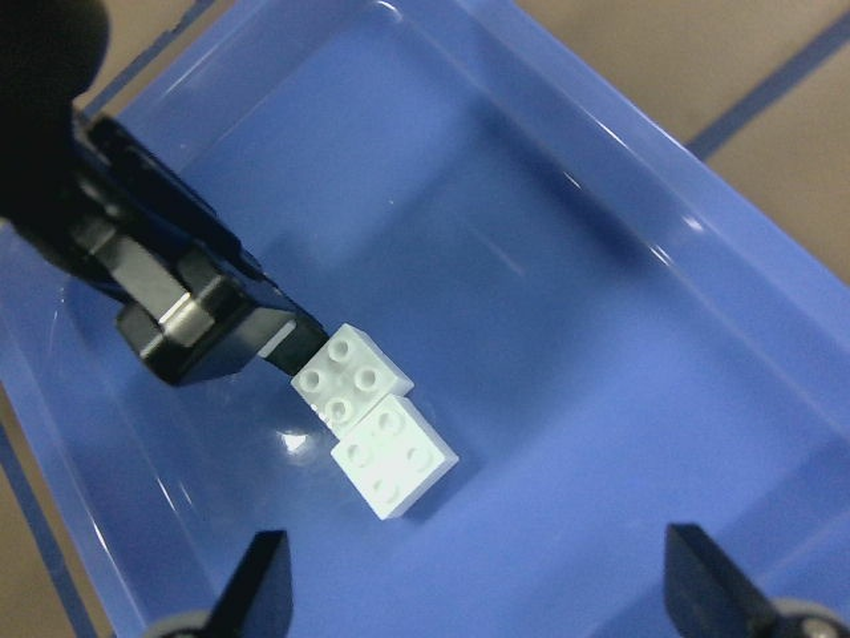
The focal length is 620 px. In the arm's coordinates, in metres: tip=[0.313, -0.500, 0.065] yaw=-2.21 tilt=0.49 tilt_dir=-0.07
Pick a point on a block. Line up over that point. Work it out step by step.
Block: at (391, 455)
Spot straight below the gripper: (514, 531)
Offset right in the image: about -0.039 m
Offset up in the image: about 0.027 m
Image right, in the arm's axes = (cos(yaw), sin(yaw)) = (cos(-2.21), sin(-2.21)) = (-0.597, -0.803)
Image up, in the arm's axes = (-sin(yaw), cos(yaw)) = (0.803, -0.597)
Move = offset right * image right + offset up * image up = -0.039 * (-0.597, -0.803) + 0.027 * (0.803, -0.597) = (0.045, 0.015) m
New position = tip + move = (0.313, -0.500) + (0.045, 0.015) = (0.358, -0.485) m
Distance to move = sqrt(0.045^2 + 0.015^2) = 0.047 m
Already lined up (within 0.02 m)? 0.047 >= 0.02, so no
